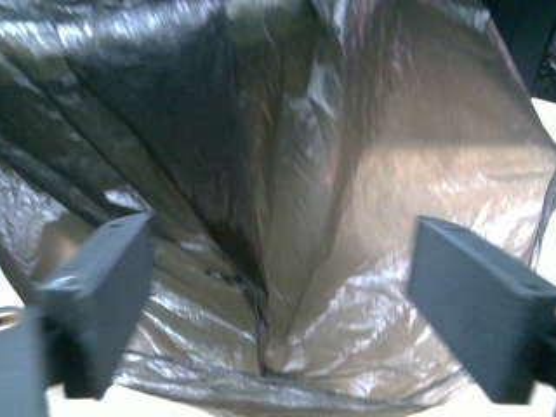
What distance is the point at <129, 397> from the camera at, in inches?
The depth is 8.6 inches.
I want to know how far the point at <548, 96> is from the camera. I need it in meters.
Estimated at 1.606 meters.
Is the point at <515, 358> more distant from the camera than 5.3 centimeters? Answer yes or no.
Yes.
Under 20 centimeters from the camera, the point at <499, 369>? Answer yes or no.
Yes.
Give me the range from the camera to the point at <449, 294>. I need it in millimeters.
The point at <449, 294> sits about 93 millimeters away.
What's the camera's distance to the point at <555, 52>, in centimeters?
Roughly 153.4 centimeters from the viewpoint.
